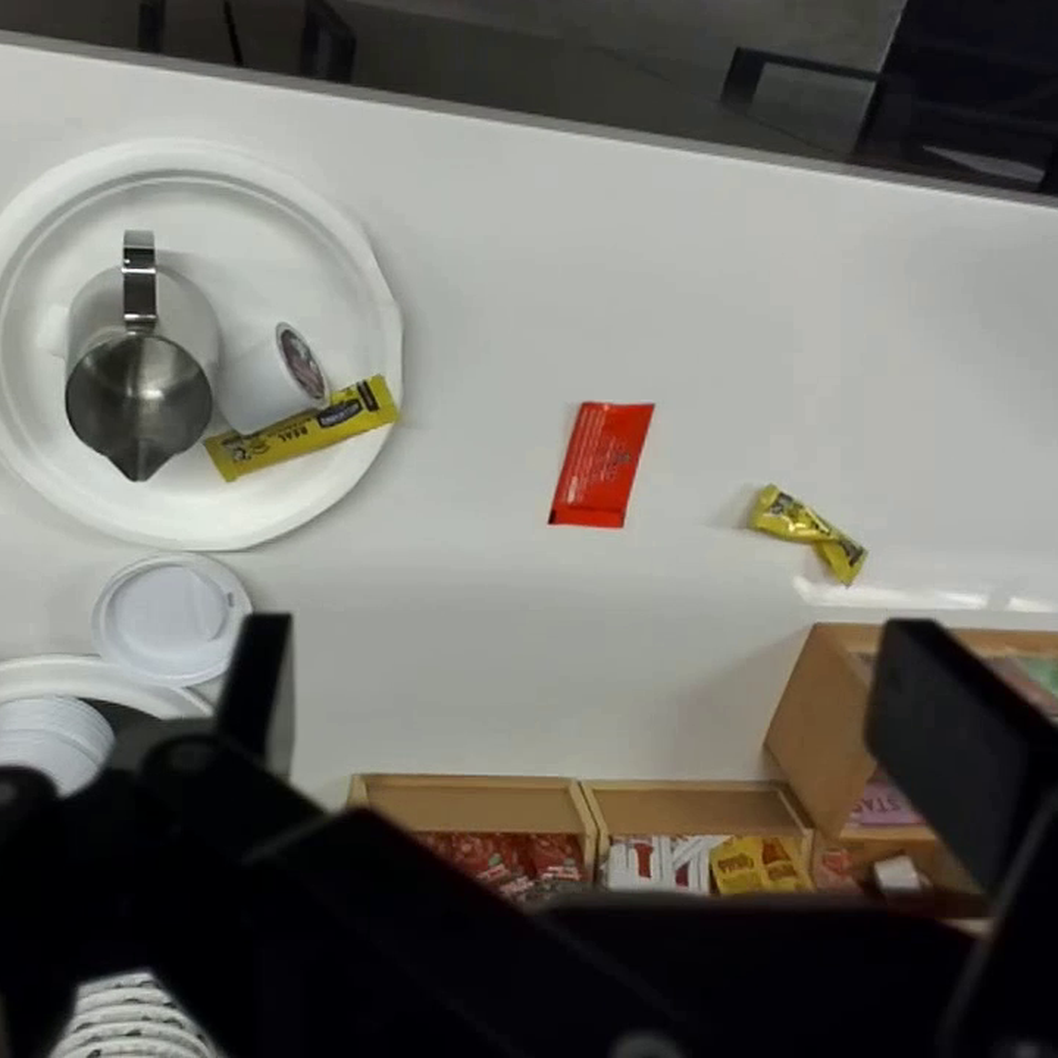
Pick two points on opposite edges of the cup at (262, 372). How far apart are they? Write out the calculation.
Actual span ≈ 3.9 cm
Edge pixels: (249, 348), (286, 416)
Span in pixels = √((286 − 249)² + (416 − 348)²) = 77 px
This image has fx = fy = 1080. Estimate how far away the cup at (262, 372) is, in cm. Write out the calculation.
Distance from the camera = focal length × actual span ÷ span in pixels = 1080 × 3.9 ÷ 77 = 54.7 cm
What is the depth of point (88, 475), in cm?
58.8
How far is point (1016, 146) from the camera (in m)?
0.857
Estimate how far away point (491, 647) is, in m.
0.703
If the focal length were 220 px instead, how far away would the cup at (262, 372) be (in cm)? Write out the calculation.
Distance from the camera = focal length × actual span ÷ span in pixels = 220 × 3.9 ÷ 77 = 11.1 cm
